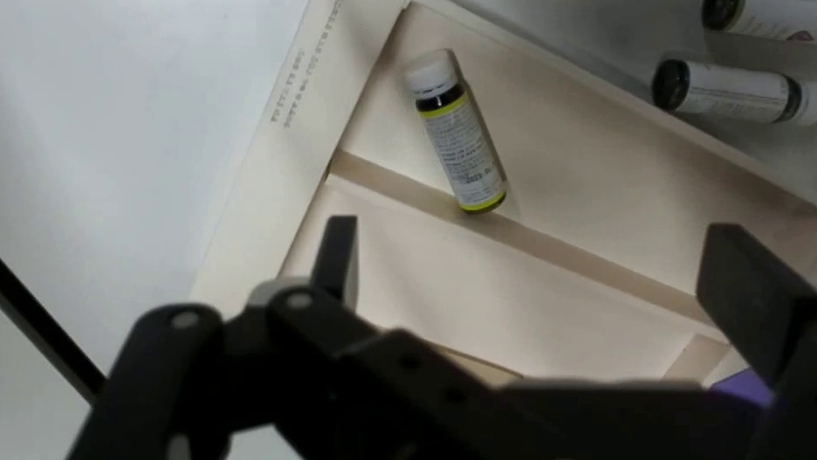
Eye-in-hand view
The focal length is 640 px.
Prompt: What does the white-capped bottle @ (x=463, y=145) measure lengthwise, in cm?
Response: 8.1 centimeters

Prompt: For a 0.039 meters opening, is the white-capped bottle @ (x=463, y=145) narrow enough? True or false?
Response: true

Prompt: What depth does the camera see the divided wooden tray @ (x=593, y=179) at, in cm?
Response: 33.0 centimeters

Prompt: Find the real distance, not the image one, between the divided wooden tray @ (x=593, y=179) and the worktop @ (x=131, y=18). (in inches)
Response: 9.2 inches

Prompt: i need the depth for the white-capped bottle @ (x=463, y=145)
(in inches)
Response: 11.5 inches

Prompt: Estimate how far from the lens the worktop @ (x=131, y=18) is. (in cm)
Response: 28.3 centimeters

